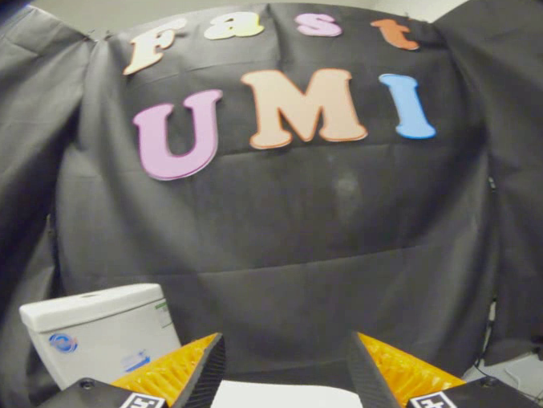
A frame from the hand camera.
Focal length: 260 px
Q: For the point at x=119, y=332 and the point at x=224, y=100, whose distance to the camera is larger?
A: point at x=224, y=100
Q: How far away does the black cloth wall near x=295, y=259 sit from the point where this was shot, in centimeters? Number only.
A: 72.3
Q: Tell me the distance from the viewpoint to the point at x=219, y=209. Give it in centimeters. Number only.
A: 73.7
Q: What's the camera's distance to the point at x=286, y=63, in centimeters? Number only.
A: 76.5
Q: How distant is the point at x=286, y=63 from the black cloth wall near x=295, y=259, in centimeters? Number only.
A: 72.6
